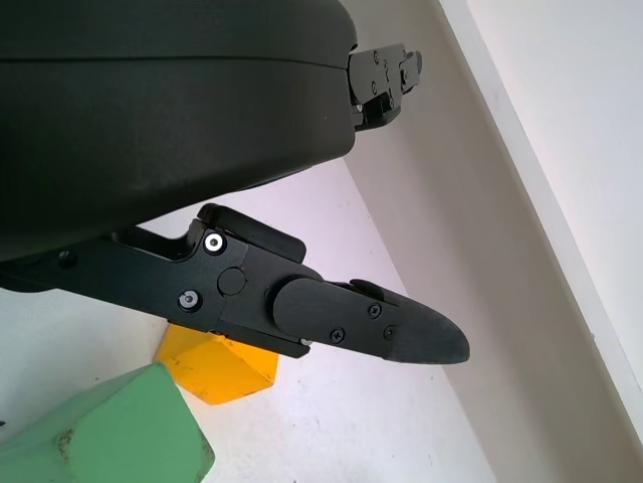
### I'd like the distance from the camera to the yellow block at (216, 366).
Its depth is about 19.9 centimeters.

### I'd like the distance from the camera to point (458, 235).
I'd estimate 59.5 centimeters.

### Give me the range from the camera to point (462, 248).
Looks like 59.7 centimeters.

